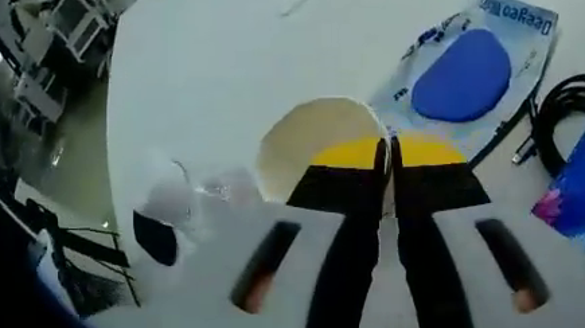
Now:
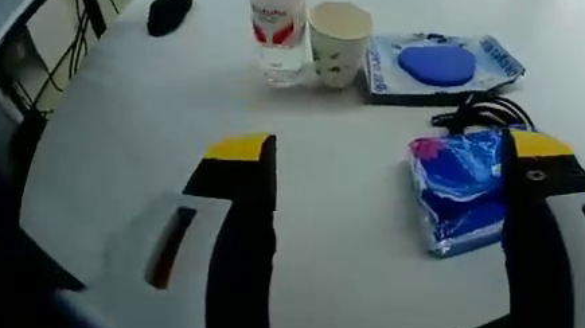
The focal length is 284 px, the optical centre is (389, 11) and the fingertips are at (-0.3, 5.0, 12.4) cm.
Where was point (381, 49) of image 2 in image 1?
[387, 114]
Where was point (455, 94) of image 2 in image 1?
[515, 110]
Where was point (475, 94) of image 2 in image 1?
[534, 91]
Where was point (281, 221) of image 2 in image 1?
out of view
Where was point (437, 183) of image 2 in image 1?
out of view
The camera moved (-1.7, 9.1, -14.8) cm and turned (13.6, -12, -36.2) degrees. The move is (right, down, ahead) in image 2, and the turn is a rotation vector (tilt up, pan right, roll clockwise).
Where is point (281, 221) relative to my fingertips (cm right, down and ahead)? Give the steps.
Match in image 1: out of view, so can't triangulate
Depth by eye ≈ 16.6 cm
Right of the camera ≈ -8.5 cm
Down from the camera ≈ 16.5 cm
From the fingertips = (right, down, depth) - fingertips = (-8.5, 16.5, 16.6) - (-0.3, 5.0, 12.4) = (-8.2, 11.5, 4.2) cm
If I closed now, would that point be between the fingertips? no
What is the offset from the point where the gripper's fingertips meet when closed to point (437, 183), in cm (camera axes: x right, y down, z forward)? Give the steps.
Match in image 1: out of view, so can't triangulate
Depth by eye ≈ 19.3 cm
Right of the camera ≈ 3.8 cm
Down from the camera ≈ 13.7 cm
From the fingertips = (right, down, depth) - fingertips = (3.8, 13.7, 19.3) - (-0.3, 5.0, 12.4) = (4.1, 8.7, 6.9) cm
If I closed now, would that point be between the fingertips? no
